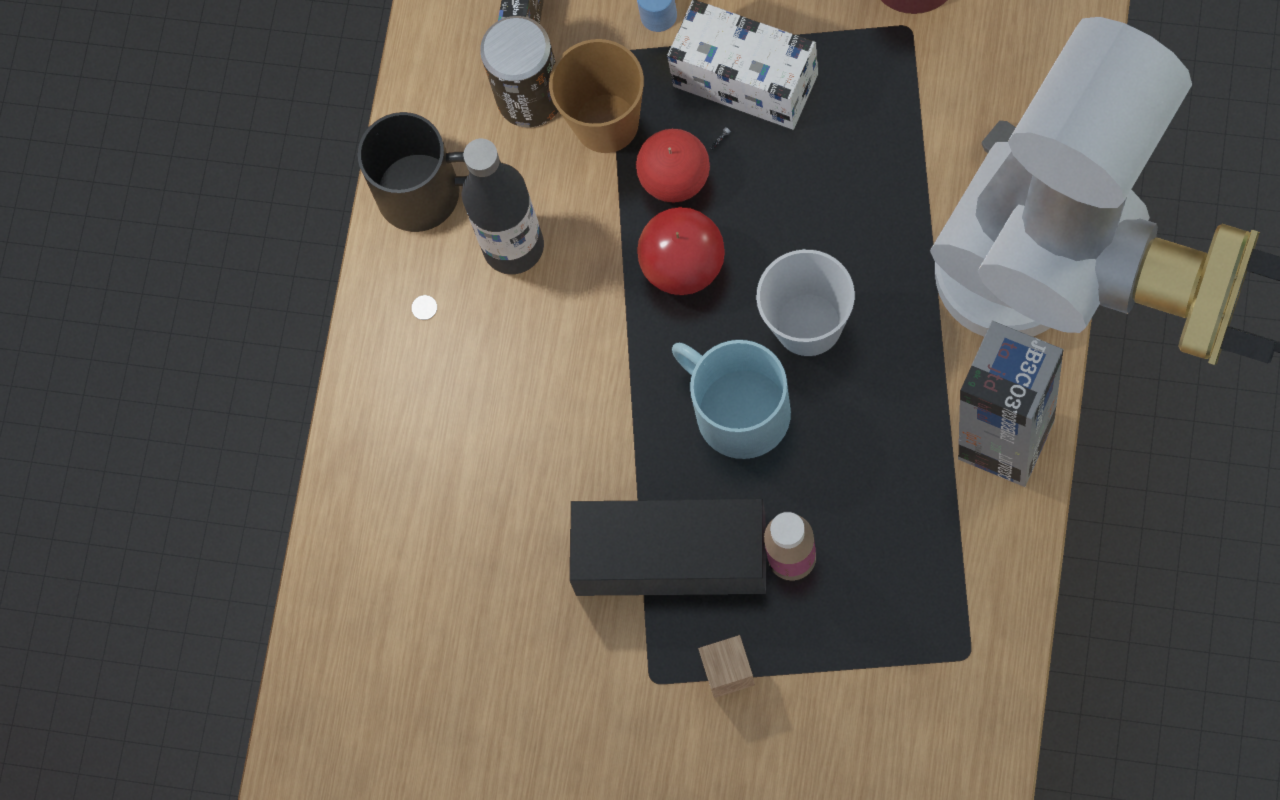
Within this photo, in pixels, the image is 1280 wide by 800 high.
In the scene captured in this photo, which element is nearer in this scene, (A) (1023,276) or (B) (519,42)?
(A) (1023,276)

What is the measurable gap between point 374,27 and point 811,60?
99.3 centimetres

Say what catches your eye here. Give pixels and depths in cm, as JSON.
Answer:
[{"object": "cup", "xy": [806, 300], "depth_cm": 297.5}]

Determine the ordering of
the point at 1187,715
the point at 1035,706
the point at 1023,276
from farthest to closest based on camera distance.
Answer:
the point at 1187,715 → the point at 1035,706 → the point at 1023,276

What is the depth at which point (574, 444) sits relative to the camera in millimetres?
2957

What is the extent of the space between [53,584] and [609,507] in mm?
1034

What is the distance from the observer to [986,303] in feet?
9.600

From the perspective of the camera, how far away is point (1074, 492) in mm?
3594

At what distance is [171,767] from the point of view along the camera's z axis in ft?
11.772

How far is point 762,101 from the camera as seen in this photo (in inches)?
117.97

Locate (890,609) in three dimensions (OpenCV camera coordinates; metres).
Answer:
(0.229, 0.191, 2.882)

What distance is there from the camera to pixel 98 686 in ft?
11.892

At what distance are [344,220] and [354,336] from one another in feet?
2.573

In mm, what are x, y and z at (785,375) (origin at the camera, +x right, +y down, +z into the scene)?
(132, -22, 2869)

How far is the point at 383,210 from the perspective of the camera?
9.876ft

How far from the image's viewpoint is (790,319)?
297.1cm

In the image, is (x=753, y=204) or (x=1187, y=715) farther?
(x=1187, y=715)

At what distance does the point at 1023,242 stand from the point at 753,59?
0.438 metres
